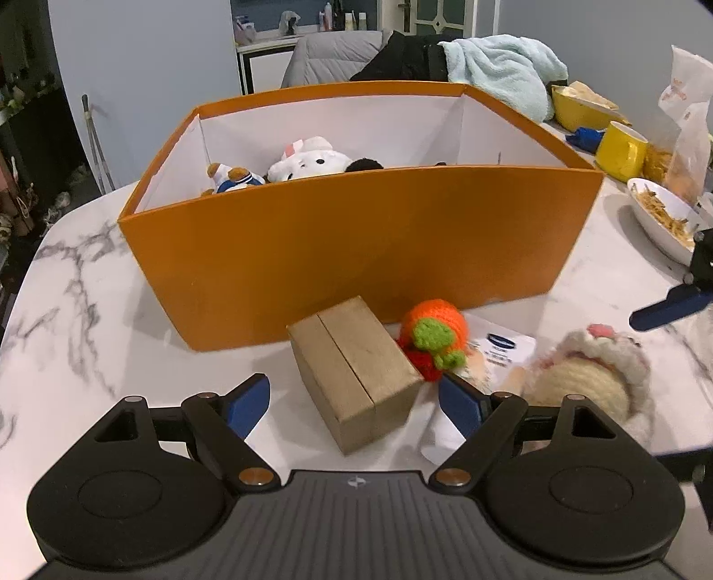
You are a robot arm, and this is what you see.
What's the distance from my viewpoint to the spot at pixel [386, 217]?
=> Maybe 15.9cm.
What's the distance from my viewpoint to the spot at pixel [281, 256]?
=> Maybe 16.3cm.
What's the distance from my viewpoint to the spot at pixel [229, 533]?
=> Maybe 4.2cm.
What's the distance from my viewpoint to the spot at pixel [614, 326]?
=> Maybe 21.7cm.
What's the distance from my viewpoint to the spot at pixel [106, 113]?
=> Maybe 109.3cm.
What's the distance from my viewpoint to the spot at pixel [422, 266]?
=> Maybe 18.9cm.
